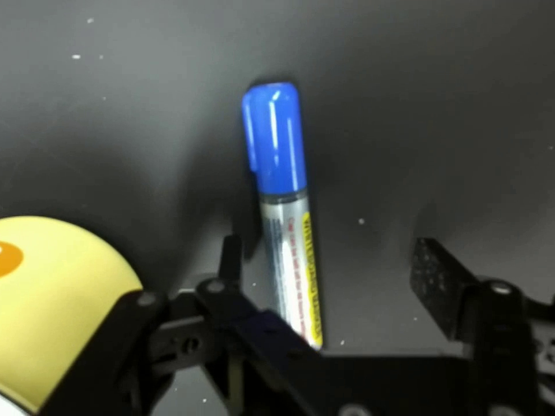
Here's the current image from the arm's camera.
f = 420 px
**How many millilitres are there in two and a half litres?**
2,500 millilitres

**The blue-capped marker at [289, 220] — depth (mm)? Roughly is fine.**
About 155 millimetres

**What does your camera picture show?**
A marker with a blue cap lies on a dark surface between the black fingers of my gripper, with part of a yellow rounded object at the left.

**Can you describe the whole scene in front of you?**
I'm looking at a dark grey surface dotted with a few small white specks. A marker with a blue cap and a silver and yellow body lies near the middle, with its cap pointing away from my black gripper. At the left edge, part of a pale yellow rounded object with an orange spot is in view.

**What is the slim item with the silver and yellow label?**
A marker pen

